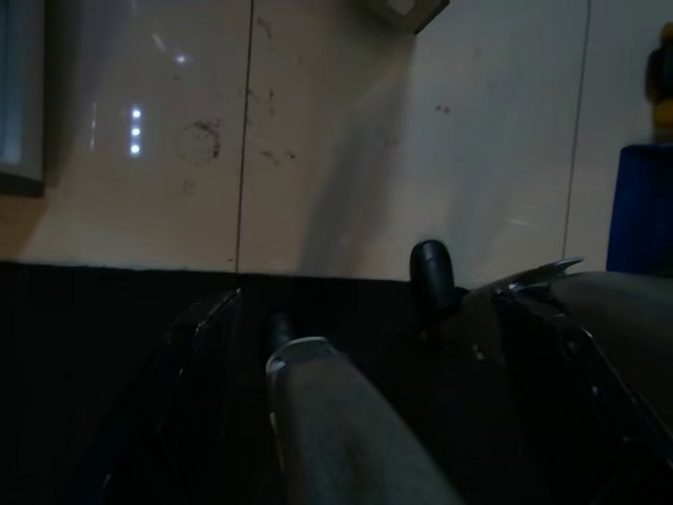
Input: Check: the spot at pixel x=171, y=365 nearer than 5 inches to camera?
(1) No (2) Yes
Output: (2)
Input: Check: the spot at pixel x=412, y=341 nearer than 19 inches to camera?
(1) Yes (2) No
Output: (2)
Input: Check: the spot at pixel x=66, y=242 nearer than 50 inches to camera?
(1) Yes (2) No
Output: (1)
Input: Check: the spot at pixel x=476, y=148 nearer than 20 inches to camera?
(1) No (2) Yes
Output: (1)
Input: Check: the spot at pixel x=421, y=143 nearer than 50 inches to camera?
(1) Yes (2) No
Output: (1)
Input: Check: the spot at pixel x=196, y=409 nearer than 1 inch to camera?
(1) Yes (2) No
Output: (2)
Input: What's the camera's distance to the spot at pixel x=394, y=28?
(1) 25.4 inches (2) 93.1 inches (3) 39.1 inches (4) 60.4 inches
Output: (1)
